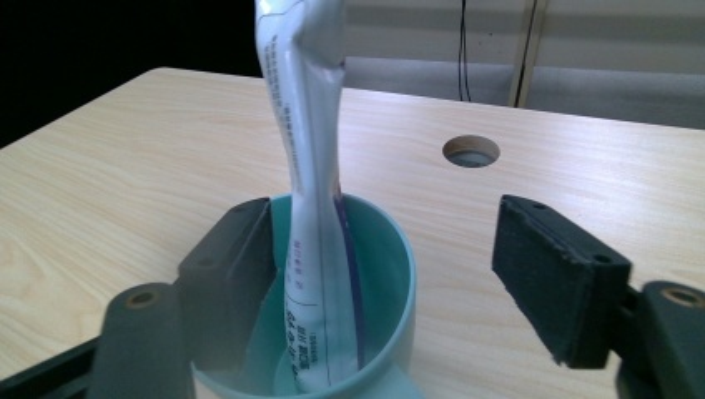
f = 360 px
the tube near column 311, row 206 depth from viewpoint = 10.2 cm
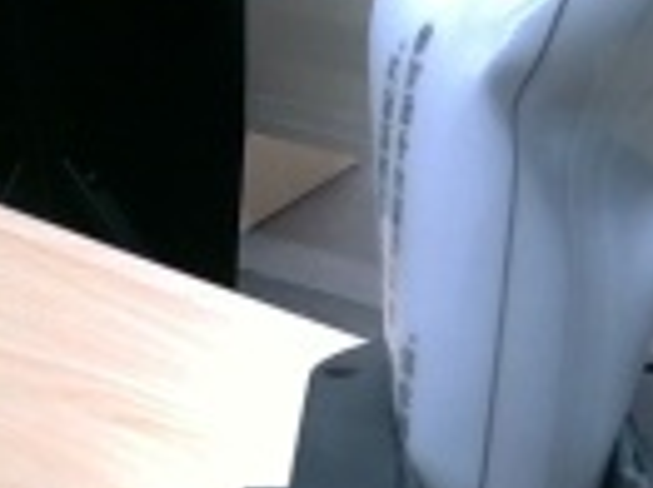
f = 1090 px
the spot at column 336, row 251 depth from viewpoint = 205.7 cm
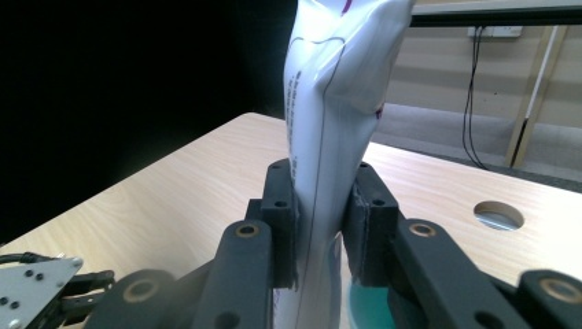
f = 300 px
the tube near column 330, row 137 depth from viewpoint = 7.7 cm
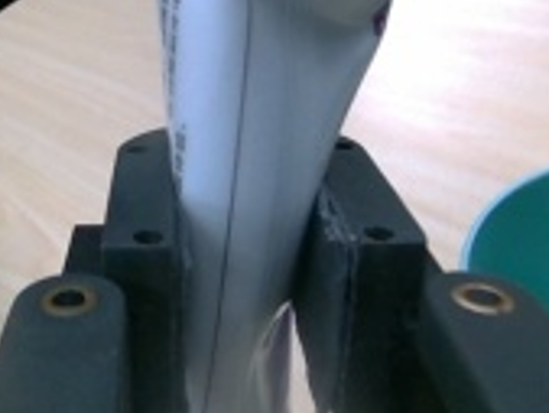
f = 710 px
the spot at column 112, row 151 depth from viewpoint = 41.3 cm
